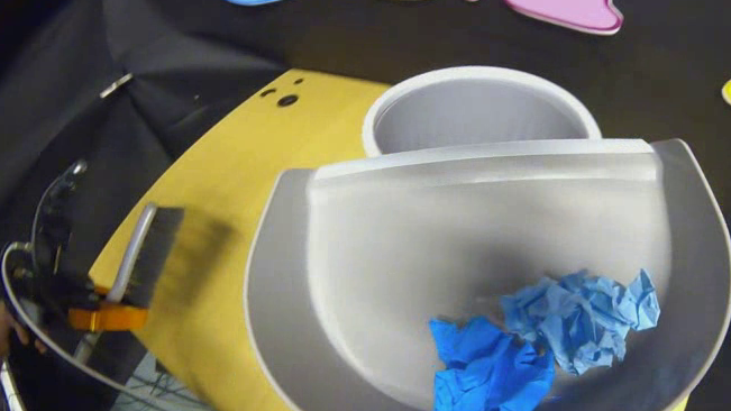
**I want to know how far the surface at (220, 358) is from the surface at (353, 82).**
76.7 centimetres.

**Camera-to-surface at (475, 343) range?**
12.6 centimetres.

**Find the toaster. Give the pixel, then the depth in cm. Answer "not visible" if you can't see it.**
not visible

